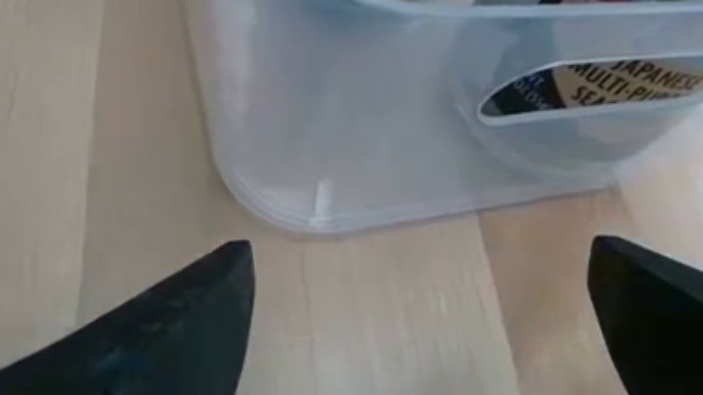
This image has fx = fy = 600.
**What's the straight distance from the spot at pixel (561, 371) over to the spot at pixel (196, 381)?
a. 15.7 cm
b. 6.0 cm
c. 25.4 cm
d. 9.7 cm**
d

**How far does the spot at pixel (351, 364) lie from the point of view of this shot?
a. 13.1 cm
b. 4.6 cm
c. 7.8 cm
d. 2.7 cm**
a

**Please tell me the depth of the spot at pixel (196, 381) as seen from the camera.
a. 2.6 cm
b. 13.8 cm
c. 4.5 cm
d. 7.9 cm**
d

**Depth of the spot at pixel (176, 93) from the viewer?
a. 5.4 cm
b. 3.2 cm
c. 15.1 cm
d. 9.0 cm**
c

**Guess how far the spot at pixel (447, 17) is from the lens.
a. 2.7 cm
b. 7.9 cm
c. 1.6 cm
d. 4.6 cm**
b

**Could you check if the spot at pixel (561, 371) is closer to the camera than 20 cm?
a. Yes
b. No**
a

